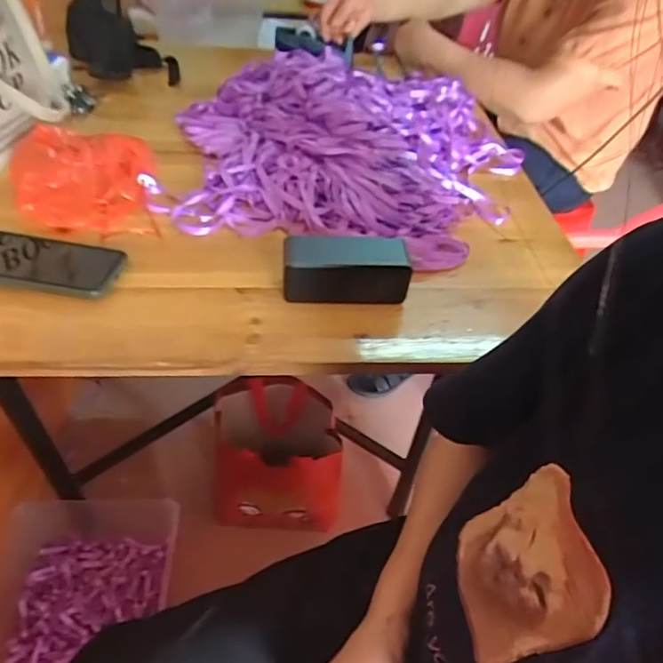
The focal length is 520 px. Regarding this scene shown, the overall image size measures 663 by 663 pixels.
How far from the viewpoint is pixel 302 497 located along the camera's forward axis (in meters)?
1.01

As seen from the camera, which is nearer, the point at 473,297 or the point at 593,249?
the point at 473,297

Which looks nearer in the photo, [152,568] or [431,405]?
[431,405]

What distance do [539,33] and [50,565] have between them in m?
1.44

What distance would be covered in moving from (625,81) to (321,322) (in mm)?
817

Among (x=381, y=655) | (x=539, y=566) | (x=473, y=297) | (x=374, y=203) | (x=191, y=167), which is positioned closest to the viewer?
(x=539, y=566)

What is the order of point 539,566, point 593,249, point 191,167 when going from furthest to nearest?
point 593,249 > point 191,167 > point 539,566

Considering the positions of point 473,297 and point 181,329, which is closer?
point 181,329

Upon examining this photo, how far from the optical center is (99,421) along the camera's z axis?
1.26 m

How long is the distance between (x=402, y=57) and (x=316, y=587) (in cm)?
104.5

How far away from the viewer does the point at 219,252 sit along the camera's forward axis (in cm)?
58.6

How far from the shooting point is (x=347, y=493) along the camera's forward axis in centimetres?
118.4

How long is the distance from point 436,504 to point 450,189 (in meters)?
0.43

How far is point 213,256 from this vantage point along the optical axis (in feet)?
1.91

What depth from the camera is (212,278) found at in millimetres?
557

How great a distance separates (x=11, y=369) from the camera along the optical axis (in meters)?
0.46

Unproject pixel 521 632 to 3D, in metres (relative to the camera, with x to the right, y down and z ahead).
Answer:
(0.098, 0.155, 0.266)

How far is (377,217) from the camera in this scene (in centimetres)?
63.5

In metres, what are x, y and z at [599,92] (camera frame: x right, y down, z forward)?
(0.515, -0.459, 0.994)

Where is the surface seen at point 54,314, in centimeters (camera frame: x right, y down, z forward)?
(-27.0, -1.7, 50.4)

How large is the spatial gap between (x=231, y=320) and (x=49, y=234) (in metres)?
0.25

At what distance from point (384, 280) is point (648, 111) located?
36.81 inches

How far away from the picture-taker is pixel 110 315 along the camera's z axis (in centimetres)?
50.5
